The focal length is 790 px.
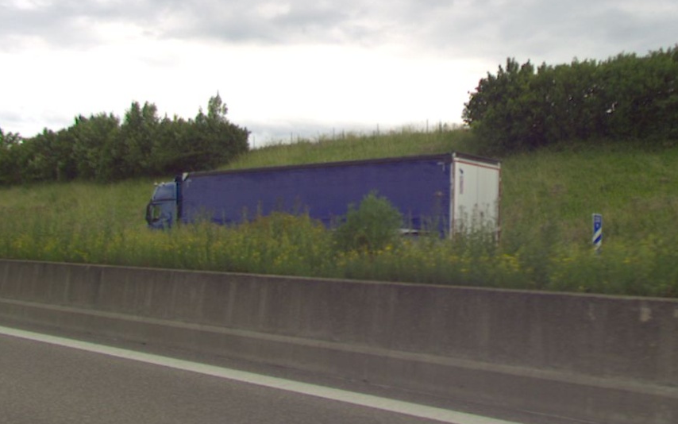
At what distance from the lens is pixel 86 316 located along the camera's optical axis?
10.9 meters

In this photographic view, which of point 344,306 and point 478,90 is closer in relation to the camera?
point 344,306

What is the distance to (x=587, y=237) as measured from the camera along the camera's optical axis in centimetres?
726

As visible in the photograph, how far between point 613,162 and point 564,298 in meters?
37.2

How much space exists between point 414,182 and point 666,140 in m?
21.5

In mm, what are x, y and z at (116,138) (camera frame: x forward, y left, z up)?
(75577, 20833, 6738)

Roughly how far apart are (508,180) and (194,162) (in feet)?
164

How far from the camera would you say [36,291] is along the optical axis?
12.0m

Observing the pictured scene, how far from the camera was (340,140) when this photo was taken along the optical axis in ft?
209

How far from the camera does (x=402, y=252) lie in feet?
27.9

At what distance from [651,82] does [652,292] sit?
37.9 meters

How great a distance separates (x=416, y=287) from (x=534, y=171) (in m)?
16.5

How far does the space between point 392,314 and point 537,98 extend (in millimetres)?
41417

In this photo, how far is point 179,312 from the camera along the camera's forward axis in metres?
9.47

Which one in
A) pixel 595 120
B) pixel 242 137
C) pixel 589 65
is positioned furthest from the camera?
pixel 242 137

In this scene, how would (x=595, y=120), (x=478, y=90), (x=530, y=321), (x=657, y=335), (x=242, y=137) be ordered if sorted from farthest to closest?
(x=242, y=137) → (x=478, y=90) → (x=595, y=120) → (x=530, y=321) → (x=657, y=335)

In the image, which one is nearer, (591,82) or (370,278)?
(370,278)

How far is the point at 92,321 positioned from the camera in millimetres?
10777

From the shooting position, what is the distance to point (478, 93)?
50646mm

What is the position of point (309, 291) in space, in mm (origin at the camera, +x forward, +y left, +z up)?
(8035, 289, -777)

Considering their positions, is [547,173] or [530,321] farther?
[547,173]

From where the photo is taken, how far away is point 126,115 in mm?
77843

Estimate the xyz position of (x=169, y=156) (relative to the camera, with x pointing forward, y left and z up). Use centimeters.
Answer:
(7038, 1477, 472)
